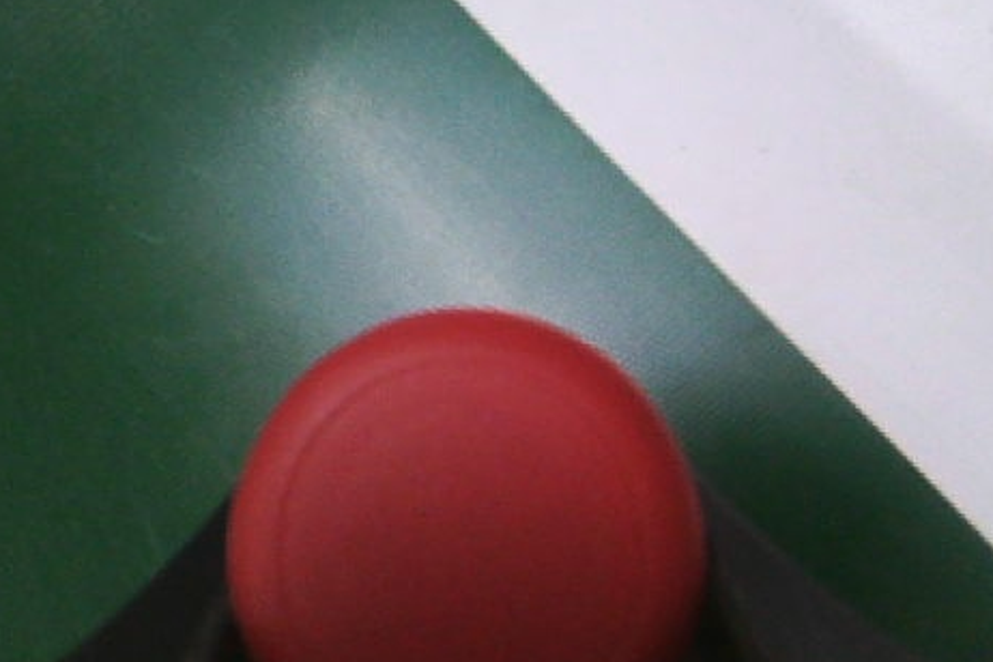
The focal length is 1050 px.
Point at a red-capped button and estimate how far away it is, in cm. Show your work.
Pixel: (467, 544)
Edge pixels: (228, 545), (703, 545)
Size in pixels = 703 - 228 = 475 px
True size ~ 3.8 cm
Distance = focal length * true size / size in pixels = 1050 * 3.8 / 475 = 8.4 cm
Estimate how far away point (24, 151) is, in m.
0.173
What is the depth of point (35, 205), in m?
0.171
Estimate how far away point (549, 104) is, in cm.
16.4
